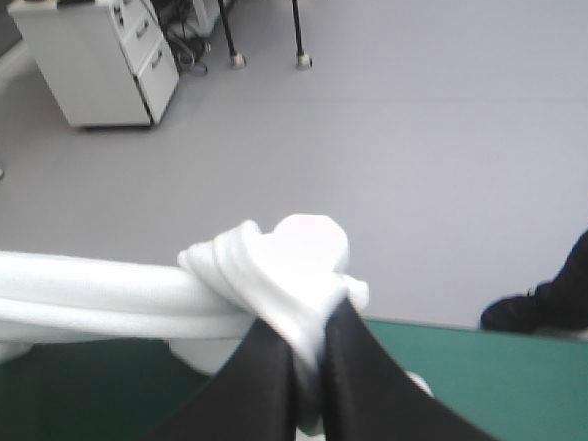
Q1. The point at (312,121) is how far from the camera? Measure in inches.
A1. About 79.1 in from the camera.

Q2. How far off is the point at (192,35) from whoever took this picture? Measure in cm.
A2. 268.8 cm or so.

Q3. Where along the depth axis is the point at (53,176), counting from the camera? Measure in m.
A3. 1.937 m from the camera.

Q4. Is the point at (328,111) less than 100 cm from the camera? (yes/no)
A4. no

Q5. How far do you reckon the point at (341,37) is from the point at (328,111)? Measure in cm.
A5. Close to 69.4 cm.

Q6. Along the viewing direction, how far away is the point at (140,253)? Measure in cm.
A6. It's roughly 160.3 cm from the lens.

